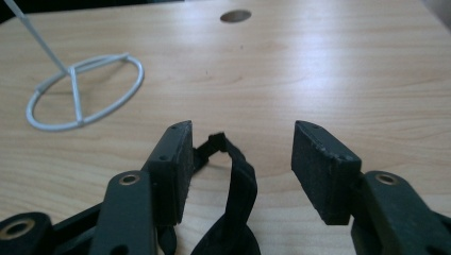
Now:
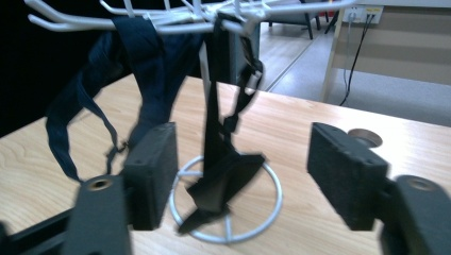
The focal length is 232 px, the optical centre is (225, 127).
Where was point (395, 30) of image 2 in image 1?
out of view
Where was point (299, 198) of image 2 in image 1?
[160, 75]
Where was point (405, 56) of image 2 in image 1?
out of view
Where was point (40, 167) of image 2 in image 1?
out of view
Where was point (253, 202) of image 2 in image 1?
[114, 90]
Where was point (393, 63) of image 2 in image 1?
out of view
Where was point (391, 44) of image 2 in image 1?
out of view
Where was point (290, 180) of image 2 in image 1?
[155, 64]
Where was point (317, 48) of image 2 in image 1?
out of view
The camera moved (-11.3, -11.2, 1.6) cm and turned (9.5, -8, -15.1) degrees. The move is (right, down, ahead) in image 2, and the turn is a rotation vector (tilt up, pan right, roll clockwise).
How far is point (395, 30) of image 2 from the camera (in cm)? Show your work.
Same point in image 1: out of view, so can't triangulate
Depth ≈ 113.8 cm
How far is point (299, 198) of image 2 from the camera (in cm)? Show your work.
Same point in image 1: (160, 75)
Lens distortion: small
Corrected for the turn = (160, 75) rotated by (-9.5, 8, 15.1) degrees = (205, 105)
Parallax in x = 205 − 299 = -94 px
Pixels from centre = 205 − 225 = -20 px
Depth = (focal length × move right − pixels from centre × move ahead) / parallax = (232 × (-11.3) − (-20) × 1.6) / (-94) = (-2621.6 − (-32)) / (-94) = -2589.6 / (-94) = 27.5 cm
